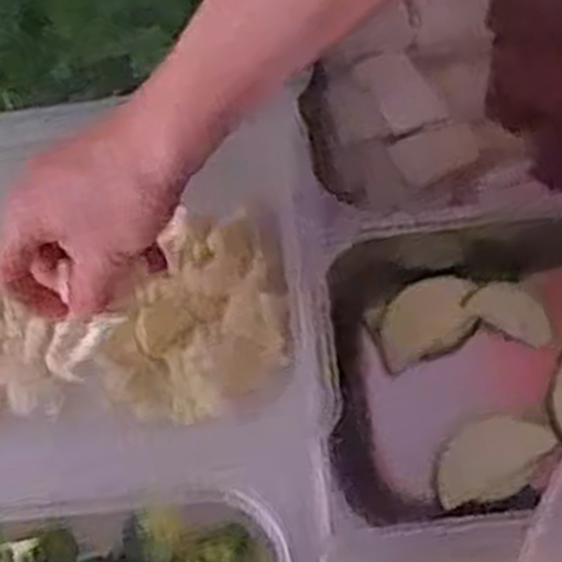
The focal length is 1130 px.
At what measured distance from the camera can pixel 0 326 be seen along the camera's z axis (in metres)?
0.64

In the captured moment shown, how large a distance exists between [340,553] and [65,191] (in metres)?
0.21

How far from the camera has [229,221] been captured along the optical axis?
634mm

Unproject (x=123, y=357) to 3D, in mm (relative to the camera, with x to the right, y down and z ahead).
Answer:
(-88, 43, 629)

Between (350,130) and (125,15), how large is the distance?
15.1cm

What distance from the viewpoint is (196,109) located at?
0.46 m

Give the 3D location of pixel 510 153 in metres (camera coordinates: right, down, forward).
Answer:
(0.128, -0.071, 0.629)

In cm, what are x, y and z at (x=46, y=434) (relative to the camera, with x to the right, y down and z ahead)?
(-12.9, 8.5, 61.6)

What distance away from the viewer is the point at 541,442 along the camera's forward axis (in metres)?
0.61

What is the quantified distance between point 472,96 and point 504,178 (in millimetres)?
58

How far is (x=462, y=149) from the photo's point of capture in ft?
2.07

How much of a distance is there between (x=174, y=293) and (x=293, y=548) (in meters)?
0.17

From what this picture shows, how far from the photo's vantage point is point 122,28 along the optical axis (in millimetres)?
662

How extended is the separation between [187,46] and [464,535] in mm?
262

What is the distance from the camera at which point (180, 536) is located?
599 millimetres

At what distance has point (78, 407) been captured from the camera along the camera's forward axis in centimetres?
62.3

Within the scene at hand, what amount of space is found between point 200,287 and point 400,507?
0.537 ft

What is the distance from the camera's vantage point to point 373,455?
2.037 ft
